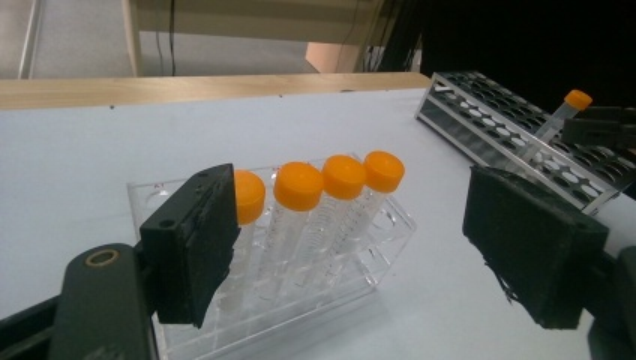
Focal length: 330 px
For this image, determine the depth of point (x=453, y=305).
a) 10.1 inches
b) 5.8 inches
a
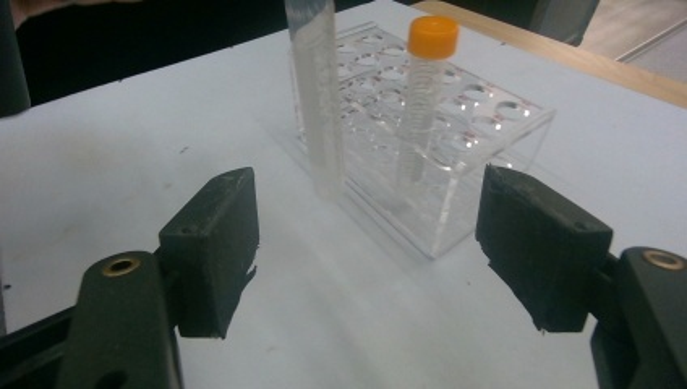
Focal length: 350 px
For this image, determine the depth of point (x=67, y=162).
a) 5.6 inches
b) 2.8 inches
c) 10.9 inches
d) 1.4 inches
c
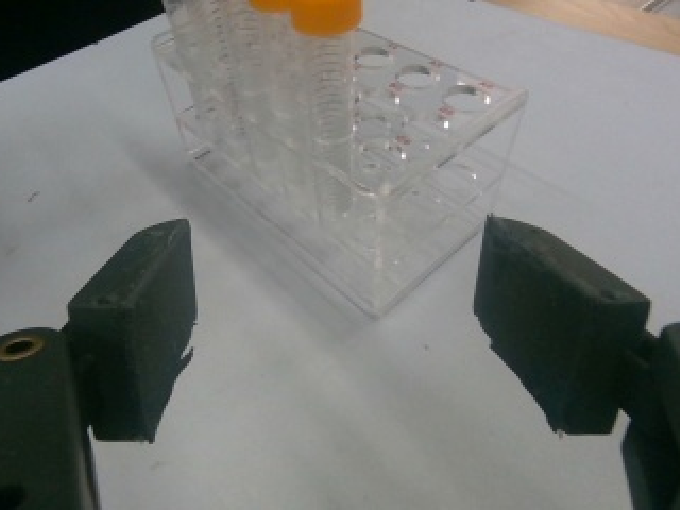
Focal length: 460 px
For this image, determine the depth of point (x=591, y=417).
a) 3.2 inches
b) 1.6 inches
a
